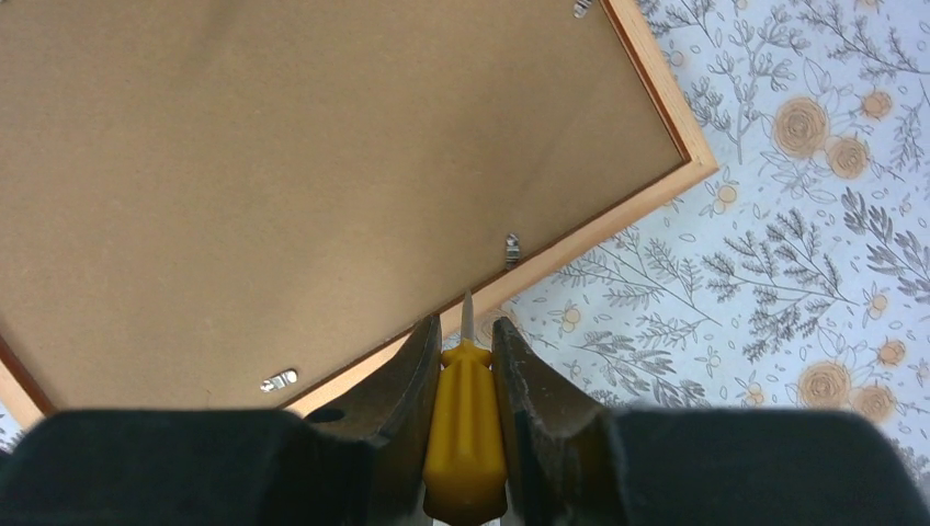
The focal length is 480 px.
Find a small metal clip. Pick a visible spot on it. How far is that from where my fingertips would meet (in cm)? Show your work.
Where the fingertips would meet: pixel (467, 326), depth ~ 14.9 cm
Small metal clip: pixel (285, 377), depth ~ 29.2 cm
Forward = object depth - fingertip depth = 29.2 - 14.9 = 14.3 cm
Right of the fingertips ~ -11.3 cm
Down from the fingertips ~ 4.9 cm
Total distance = sqrt(forward**2 + right**2 + down**2) = sqrt(14.3**2 + (-11.3)**2 + 4.9**2) = 18.9 cm
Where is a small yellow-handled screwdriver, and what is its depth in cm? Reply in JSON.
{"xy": [466, 466], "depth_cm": 8.5}
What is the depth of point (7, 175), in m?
0.267
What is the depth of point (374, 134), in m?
0.281
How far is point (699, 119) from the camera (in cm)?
30.6
